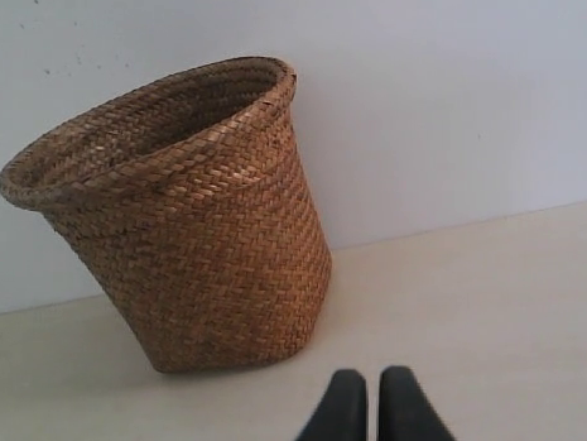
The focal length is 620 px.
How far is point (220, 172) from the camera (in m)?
0.488
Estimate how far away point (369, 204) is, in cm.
74.1
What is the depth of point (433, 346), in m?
0.561
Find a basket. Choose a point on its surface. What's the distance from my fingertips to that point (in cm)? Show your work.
Where the fingertips would meet: at (371, 412), depth ≈ 12.0 cm
Basket: at (172, 186), depth ≈ 47.2 cm
Forward = object depth − fingertip depth = 47.2 − 12.0 = 35.2 cm
Right of the fingertips ≈ -15.2 cm
Down from the fingertips ≈ -7.8 cm
Distance = √(forward² + right² + down²) = √(35.2² + (-15.2)² + (-7.8)²) = 39.1 cm
